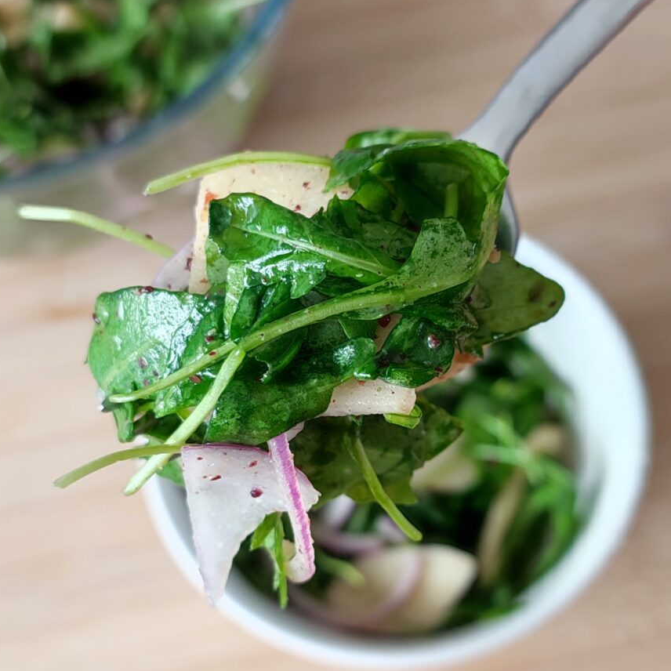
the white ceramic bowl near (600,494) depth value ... 13.3 inches
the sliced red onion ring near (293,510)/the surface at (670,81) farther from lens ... The surface at (670,81)
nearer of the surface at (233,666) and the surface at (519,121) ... The surface at (519,121)
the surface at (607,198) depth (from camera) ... 16.3 inches
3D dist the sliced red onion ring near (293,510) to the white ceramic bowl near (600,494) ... 4.6 inches
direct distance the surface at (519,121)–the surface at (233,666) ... 7.0 inches
